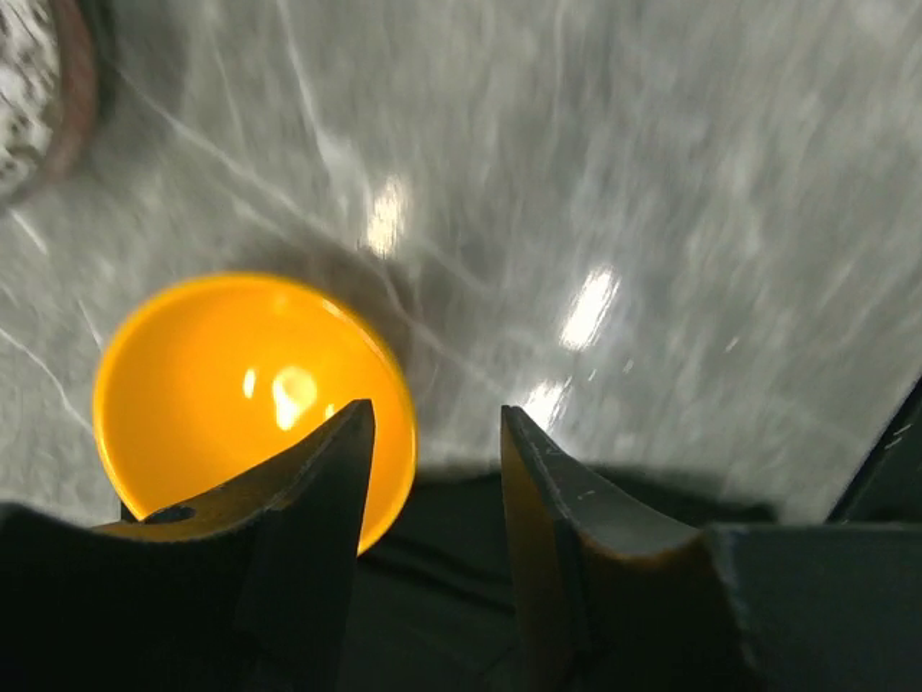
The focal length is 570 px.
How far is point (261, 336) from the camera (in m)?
0.217
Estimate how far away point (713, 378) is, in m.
0.241
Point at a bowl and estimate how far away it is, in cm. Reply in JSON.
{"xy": [225, 368], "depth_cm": 21.8}
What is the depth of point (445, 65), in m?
0.210
